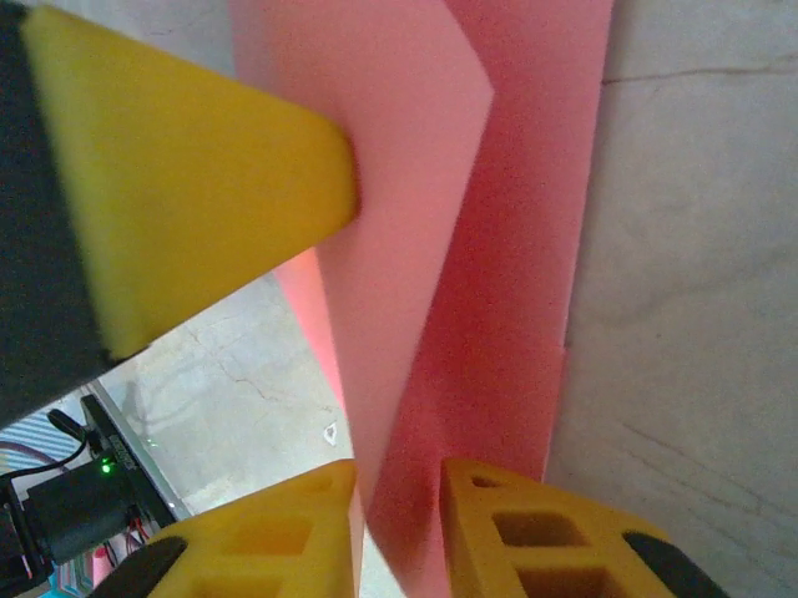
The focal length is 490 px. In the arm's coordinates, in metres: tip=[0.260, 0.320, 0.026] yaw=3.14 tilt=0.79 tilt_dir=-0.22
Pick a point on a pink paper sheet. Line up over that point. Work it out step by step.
Pink paper sheet: at (469, 386)
Going straight down, the gripper lands at: (432, 464)
Gap right in the image ≈ 0.007 m
Gap up in the image ≈ 0.019 m
Image right, in the arm's axes = (cos(yaw), sin(yaw)) = (cos(3.14), sin(3.14)) = (-1.000, 0.002)
Image up, in the arm's axes = (-sin(yaw), cos(yaw)) = (-0.002, -1.000)
Move = gap right × image right + gap up × image up = 0.007 × (-1.000, 0.002) + 0.019 × (-0.002, -1.000) = (-0.007, -0.019) m
Goal = tip + move = (0.260, 0.320) + (-0.007, -0.019) = (0.253, 0.301) m
Distance to move = √((-0.007)² + (-0.019)²) = 0.02025 m
Lined up before the move (within 0.02 m)? 0.02025 ≥ 0.02, so no
